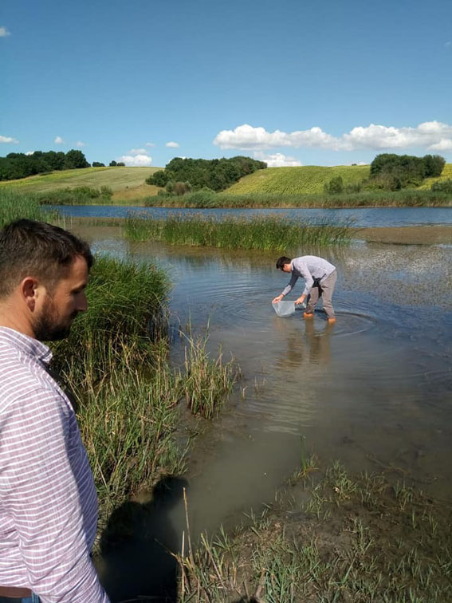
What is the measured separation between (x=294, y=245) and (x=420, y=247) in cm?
555

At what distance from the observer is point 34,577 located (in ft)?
3.80

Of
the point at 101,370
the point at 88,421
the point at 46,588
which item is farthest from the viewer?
the point at 101,370

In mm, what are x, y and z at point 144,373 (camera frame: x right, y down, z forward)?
(-1043, 926, 5980)

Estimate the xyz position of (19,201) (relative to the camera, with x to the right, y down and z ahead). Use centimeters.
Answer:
(-484, -235, 1094)

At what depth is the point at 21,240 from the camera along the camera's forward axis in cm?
131

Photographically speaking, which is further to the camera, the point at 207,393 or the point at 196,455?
the point at 207,393

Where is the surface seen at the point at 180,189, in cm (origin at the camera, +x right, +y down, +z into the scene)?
(-629, -1551, 6456)

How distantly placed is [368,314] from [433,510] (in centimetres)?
609

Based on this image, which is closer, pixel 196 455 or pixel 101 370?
pixel 196 455

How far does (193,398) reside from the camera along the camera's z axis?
4930mm

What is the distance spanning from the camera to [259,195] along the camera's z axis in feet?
159

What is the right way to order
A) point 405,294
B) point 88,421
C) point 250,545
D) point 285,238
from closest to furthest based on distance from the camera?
point 250,545
point 88,421
point 405,294
point 285,238

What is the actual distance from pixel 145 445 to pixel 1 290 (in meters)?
2.92

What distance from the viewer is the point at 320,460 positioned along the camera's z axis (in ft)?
13.1

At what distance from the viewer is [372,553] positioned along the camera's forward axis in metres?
2.87

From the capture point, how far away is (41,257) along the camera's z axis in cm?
131

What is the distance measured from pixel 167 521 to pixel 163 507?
15 centimetres

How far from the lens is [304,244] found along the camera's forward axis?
61.8 feet

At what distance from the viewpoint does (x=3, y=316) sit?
1291mm

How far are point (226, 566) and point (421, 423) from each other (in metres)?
2.89

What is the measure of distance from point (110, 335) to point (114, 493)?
9.16 feet

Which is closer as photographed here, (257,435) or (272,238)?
(257,435)
